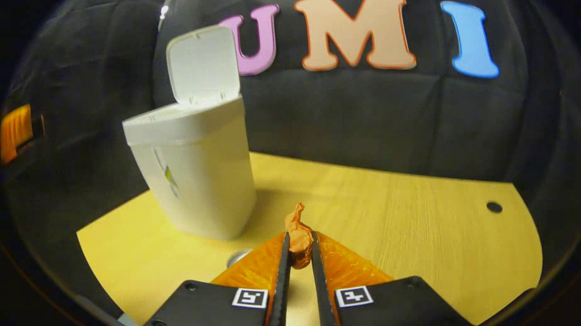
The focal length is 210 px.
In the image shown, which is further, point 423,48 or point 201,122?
point 423,48

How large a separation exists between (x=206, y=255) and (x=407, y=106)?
659mm

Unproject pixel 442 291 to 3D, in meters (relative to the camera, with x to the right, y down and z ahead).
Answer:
(0.231, 0.225, 0.188)

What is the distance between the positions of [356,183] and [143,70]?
1311 mm

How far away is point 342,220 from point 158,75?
128.9cm

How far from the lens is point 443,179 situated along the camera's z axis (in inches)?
19.51

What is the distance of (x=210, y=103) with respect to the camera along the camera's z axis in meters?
0.459

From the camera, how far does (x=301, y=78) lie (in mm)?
636

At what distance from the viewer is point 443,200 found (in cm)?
40.5

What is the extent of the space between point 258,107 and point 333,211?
1.783 ft

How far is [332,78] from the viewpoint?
23.25 inches

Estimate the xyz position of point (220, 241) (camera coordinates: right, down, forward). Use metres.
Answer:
(-0.141, 0.177, 0.370)

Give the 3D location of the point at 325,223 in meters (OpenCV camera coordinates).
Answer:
(0.070, 0.140, 0.401)

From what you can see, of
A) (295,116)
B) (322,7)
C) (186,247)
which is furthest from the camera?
(295,116)

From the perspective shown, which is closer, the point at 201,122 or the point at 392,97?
the point at 201,122

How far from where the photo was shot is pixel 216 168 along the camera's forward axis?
301 millimetres

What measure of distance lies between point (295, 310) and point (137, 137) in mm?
372

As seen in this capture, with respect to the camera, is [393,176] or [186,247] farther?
[393,176]

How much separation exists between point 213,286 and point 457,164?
0.709 m

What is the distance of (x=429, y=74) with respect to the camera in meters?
0.434

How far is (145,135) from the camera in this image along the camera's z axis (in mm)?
252

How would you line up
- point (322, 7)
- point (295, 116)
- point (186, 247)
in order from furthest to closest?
point (295, 116), point (322, 7), point (186, 247)

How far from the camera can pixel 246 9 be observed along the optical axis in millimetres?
584
